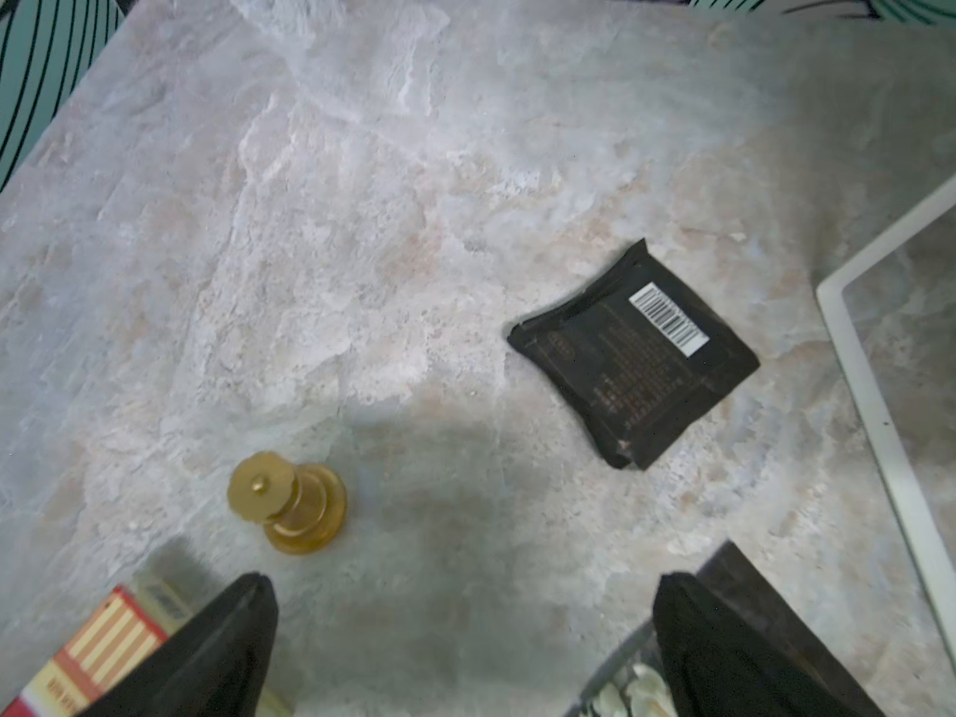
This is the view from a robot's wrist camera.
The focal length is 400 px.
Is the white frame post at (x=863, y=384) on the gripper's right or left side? Right
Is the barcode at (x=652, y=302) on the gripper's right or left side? Right
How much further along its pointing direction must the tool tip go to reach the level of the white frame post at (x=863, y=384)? ~9.3 centimeters
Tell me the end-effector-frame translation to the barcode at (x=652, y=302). Right 8.9 centimeters; up 2.7 centimeters; forward 11.9 centimeters
